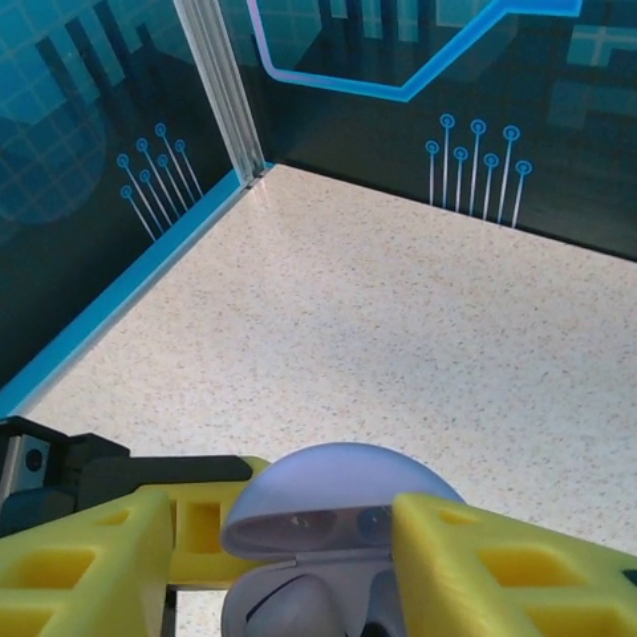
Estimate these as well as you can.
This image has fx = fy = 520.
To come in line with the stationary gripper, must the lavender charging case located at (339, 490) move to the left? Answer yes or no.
yes
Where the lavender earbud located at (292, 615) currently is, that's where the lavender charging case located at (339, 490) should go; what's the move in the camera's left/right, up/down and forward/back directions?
left: 8 mm; down: 27 mm; forward: 7 mm
